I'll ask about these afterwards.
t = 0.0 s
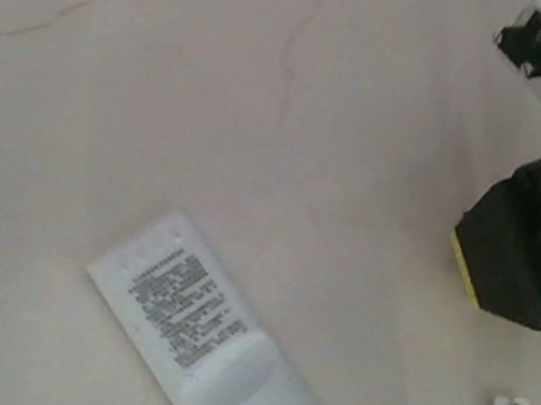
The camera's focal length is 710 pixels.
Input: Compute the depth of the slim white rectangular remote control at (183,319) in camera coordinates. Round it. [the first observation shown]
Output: Close to 30 cm.
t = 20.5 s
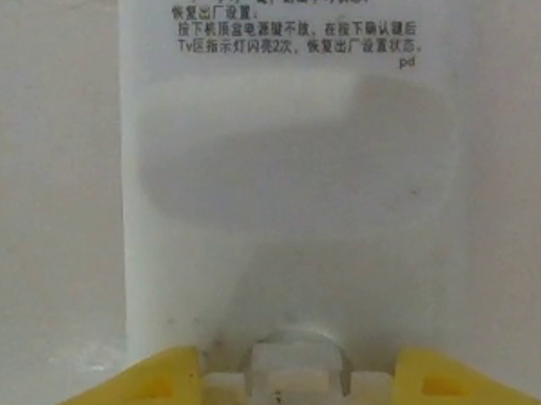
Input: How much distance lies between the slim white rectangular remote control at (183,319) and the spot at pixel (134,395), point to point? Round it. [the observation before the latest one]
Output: About 4 cm.
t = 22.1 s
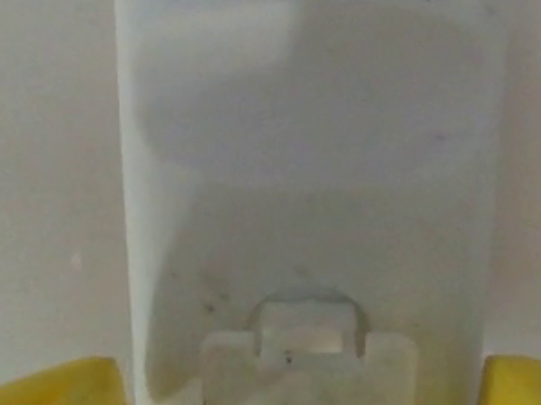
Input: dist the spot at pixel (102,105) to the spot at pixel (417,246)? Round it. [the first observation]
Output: ~17 cm
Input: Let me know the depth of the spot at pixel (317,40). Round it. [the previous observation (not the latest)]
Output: Roughly 8 cm.
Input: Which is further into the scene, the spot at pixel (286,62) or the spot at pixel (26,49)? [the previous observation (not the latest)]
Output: My answer is the spot at pixel (26,49).
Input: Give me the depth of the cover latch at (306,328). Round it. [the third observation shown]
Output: Close to 9 cm.
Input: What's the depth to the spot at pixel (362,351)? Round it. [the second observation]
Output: About 9 cm.
